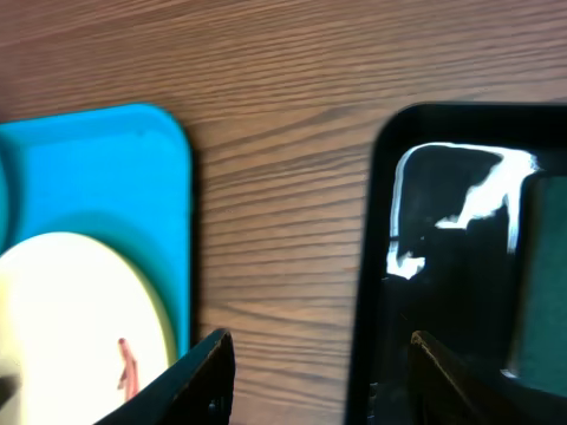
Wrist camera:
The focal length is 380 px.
| gripper advance to level with the teal tray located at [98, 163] | 19.7 centimeters |
| required lateral move for the teal tray | left |
